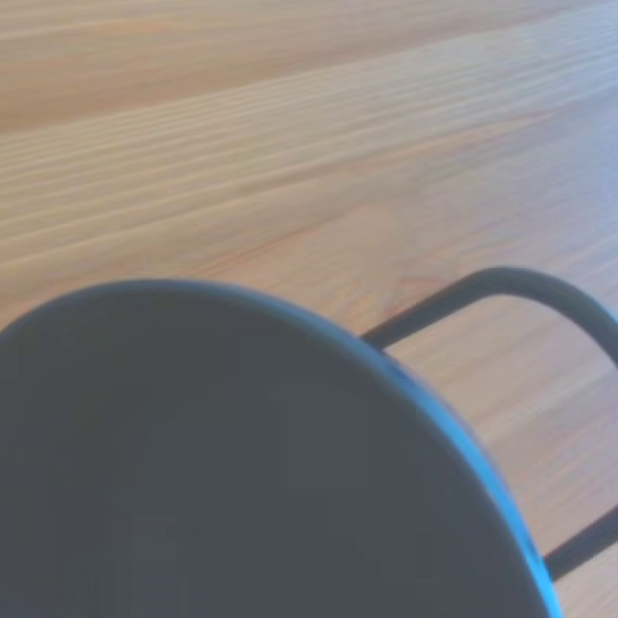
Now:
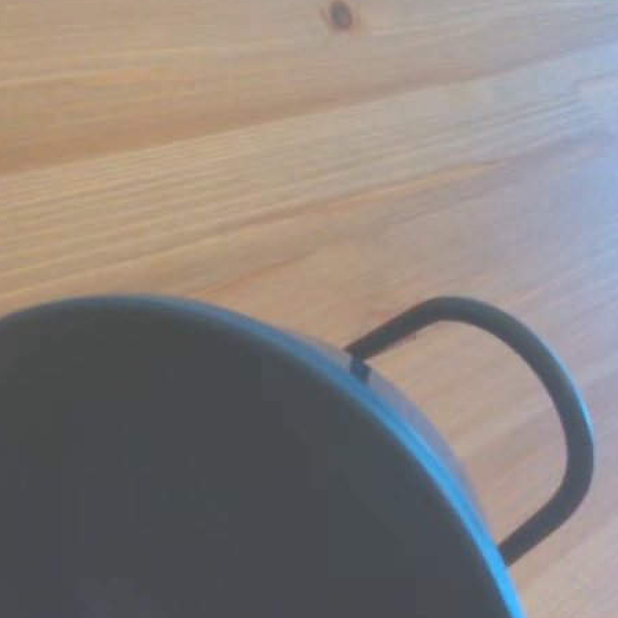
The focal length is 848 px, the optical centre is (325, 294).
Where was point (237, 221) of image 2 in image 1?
[262, 181]
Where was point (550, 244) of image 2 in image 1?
[596, 203]
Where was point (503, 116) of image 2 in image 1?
[546, 66]
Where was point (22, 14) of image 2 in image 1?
out of view
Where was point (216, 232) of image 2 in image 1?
[240, 193]
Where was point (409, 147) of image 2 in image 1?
[446, 100]
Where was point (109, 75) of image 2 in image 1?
[125, 23]
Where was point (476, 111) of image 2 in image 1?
[517, 60]
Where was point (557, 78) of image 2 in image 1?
[604, 24]
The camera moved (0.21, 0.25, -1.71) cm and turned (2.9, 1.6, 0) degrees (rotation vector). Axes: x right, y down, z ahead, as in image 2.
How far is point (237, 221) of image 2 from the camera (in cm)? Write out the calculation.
Match in image 1: (262, 181)
Lens distortion: small
Corrected for the turn = (262, 181) rotated by (-2.9, -1.6, 0) degrees = (239, 224)
Disparity in y = 224 - 221 = 3 px, too small to triangulate
Depth ≈ 28.0 cm
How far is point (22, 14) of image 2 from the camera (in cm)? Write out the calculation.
Match in image 1: out of view, so can't triangulate
Depth ≈ 28.6 cm
